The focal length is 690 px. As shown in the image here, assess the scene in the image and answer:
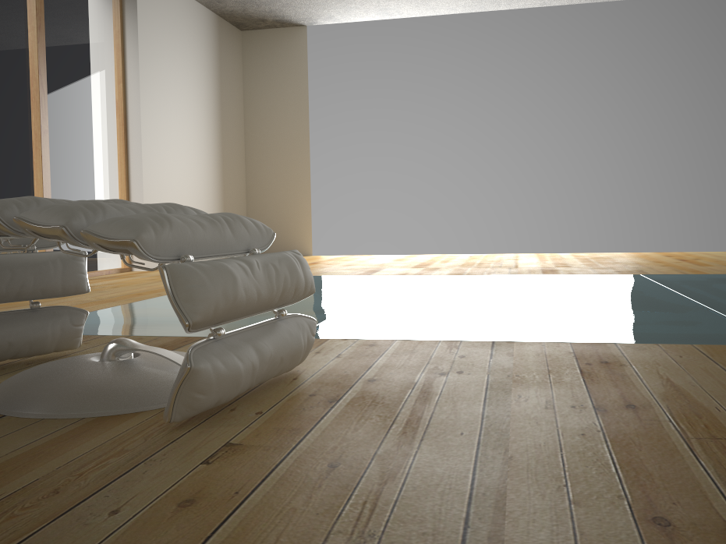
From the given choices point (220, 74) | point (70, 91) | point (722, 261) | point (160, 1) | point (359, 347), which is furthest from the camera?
point (220, 74)

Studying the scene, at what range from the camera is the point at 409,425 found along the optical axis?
4.13ft

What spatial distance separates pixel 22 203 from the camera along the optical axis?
1440 millimetres

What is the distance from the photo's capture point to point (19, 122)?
172 inches

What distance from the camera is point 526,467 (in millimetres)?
1034

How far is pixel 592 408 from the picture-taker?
1332 mm

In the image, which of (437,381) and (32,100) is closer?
(437,381)

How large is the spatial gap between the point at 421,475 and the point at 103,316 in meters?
2.16

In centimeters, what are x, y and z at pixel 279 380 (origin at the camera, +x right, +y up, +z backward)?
(-20, -25, -163)

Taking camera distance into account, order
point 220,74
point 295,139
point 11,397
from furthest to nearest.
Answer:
1. point 295,139
2. point 220,74
3. point 11,397

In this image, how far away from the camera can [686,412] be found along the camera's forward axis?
1289mm

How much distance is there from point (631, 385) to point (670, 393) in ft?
0.30

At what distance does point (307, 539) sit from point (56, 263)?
1.38 metres

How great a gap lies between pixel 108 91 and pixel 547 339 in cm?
438

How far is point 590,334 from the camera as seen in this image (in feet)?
7.05

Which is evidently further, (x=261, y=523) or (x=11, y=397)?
(x=11, y=397)

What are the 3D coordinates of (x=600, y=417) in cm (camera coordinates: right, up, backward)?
(44, -27, -128)

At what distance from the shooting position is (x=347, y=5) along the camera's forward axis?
6574 millimetres

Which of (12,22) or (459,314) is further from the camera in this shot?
(12,22)

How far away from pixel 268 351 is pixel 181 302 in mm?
298

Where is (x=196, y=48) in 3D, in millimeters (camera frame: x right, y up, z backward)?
(-1553, 2080, -6391)

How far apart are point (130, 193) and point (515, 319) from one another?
3968 mm

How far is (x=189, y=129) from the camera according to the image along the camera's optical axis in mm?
6279
